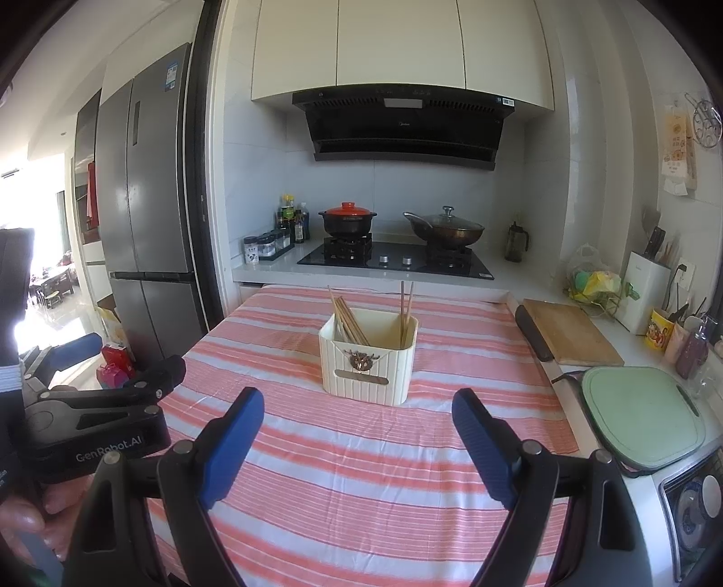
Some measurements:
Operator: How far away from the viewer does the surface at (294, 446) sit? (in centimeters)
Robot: 39.2 cm.
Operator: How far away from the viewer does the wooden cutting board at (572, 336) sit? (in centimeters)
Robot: 52.7 cm.
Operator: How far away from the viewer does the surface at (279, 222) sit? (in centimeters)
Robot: 130.0 cm.
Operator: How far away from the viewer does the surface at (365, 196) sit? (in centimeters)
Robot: 133.7 cm.
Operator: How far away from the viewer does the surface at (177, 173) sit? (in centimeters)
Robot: 80.2 cm.
